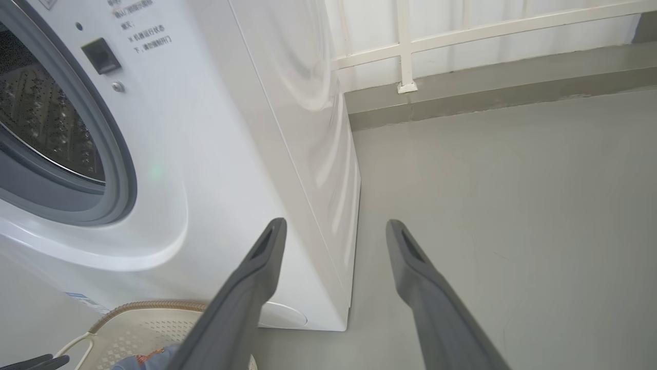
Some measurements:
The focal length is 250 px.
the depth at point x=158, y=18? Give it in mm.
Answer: 139 millimeters
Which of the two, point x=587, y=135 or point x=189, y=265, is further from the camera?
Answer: Point x=587, y=135
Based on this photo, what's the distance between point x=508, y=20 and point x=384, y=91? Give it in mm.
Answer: 435 millimeters
